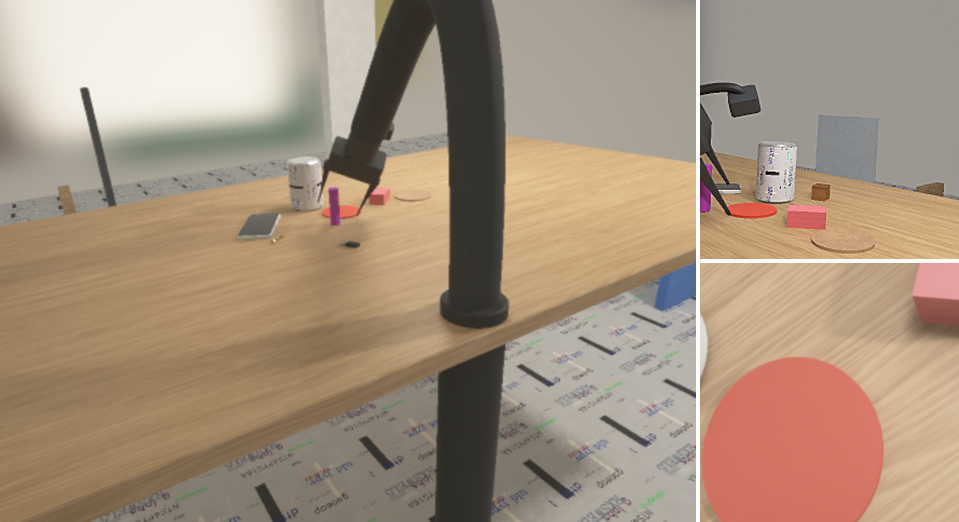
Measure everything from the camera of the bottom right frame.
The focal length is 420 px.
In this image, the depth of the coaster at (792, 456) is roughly 181 millimetres.
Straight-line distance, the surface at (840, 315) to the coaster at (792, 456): 68 millimetres.
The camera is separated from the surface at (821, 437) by 179 millimetres.
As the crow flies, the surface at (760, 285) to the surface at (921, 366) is 95 millimetres.
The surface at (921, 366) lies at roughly 176 millimetres from the camera.
